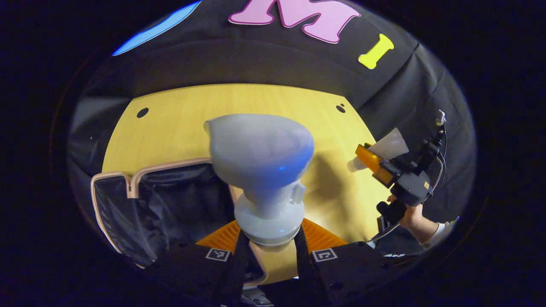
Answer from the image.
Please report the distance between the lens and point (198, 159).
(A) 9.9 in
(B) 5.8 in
(A) 9.9 in
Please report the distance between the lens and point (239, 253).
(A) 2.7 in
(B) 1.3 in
(A) 2.7 in
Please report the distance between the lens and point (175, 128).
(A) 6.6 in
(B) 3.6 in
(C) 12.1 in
(C) 12.1 in
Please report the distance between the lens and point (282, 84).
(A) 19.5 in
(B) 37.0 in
(A) 19.5 in
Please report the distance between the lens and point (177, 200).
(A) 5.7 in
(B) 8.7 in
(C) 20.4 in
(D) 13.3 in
(B) 8.7 in
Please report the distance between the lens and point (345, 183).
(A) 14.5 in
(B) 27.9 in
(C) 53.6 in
(A) 14.5 in
